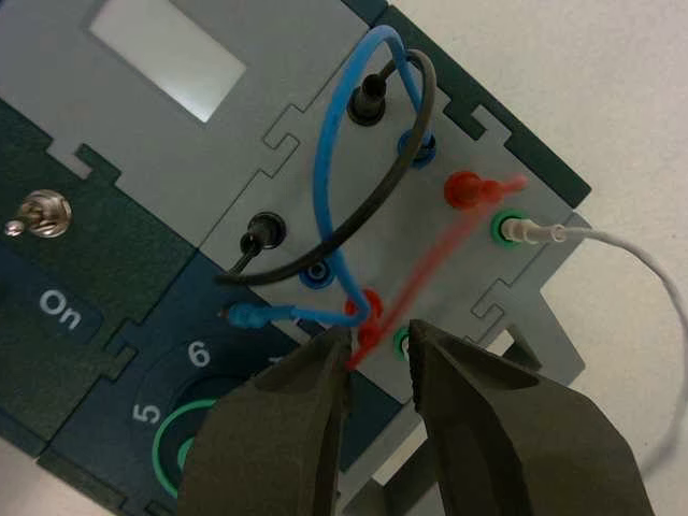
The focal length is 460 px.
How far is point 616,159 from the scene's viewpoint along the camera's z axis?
0.248 m

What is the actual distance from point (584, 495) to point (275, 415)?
1.98 inches

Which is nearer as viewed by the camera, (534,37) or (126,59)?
(126,59)

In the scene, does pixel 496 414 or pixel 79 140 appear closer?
pixel 496 414

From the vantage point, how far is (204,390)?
0.168 metres

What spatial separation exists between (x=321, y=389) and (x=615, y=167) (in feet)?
0.771

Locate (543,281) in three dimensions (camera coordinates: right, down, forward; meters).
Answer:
(0.075, 0.009, 0.171)

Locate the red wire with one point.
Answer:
(421, 277)

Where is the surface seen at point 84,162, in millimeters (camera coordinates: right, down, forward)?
(-91, -33, 161)

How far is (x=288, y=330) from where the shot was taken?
0.173m

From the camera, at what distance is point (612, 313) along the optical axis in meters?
0.264

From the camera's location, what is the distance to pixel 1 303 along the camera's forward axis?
0.169 m

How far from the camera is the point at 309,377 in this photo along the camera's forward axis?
0.096 metres

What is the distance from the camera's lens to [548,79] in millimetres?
240

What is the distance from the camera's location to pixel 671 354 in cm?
26.9

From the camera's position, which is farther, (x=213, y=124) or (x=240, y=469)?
(x=213, y=124)

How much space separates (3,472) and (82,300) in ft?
0.613

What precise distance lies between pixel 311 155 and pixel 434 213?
4.9 cm
